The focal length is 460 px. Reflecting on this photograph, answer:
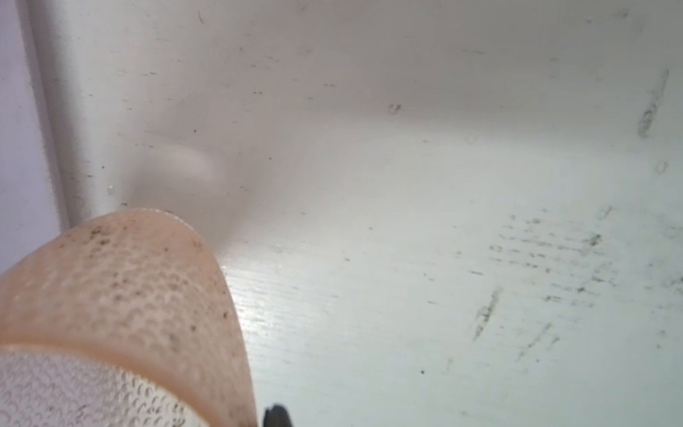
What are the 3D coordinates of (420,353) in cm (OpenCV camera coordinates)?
(2.8, 4.9, 19.1)

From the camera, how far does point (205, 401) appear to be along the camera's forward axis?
73 mm

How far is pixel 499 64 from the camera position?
160 millimetres

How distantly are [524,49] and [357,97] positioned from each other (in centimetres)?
5.5

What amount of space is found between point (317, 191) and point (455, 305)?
66 millimetres

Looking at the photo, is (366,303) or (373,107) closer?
(373,107)

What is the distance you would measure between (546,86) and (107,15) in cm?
14.6

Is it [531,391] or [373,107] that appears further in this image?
[531,391]

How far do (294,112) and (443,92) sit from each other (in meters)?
0.050

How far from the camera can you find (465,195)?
173 mm

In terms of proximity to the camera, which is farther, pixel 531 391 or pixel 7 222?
pixel 531 391

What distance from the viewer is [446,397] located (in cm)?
19.9

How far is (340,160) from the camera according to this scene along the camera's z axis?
162 millimetres

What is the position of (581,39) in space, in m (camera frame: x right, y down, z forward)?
(0.075, -0.053, 0.161)

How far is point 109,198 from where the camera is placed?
154 millimetres

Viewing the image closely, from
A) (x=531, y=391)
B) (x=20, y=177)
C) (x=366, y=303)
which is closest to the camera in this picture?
(x=20, y=177)

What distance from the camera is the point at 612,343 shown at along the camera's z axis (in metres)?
0.199

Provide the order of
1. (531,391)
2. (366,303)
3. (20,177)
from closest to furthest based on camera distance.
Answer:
(20,177)
(366,303)
(531,391)

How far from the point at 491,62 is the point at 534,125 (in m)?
0.026

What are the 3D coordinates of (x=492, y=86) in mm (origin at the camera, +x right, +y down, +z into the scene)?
(48, -40, 162)

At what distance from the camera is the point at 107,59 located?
0.457ft

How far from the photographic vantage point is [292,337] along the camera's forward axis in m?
0.182

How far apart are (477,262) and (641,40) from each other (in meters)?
0.084
